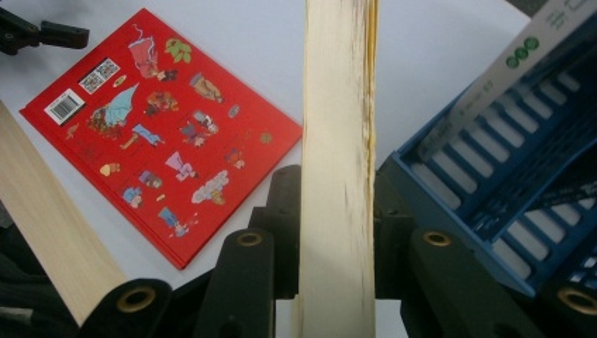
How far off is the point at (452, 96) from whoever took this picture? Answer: 32.2 centimetres.
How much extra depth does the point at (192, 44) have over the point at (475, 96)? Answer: 13.7 centimetres.
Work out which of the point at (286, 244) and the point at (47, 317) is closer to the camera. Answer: The point at (286, 244).
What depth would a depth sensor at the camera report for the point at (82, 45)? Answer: 32.4 centimetres.
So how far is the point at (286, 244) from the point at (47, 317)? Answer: 42.7 centimetres.
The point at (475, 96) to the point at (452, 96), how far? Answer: 13.8 centimetres.
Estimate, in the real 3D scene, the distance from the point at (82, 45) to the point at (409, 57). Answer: 35.3 centimetres.
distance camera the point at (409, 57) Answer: 33.6 centimetres.
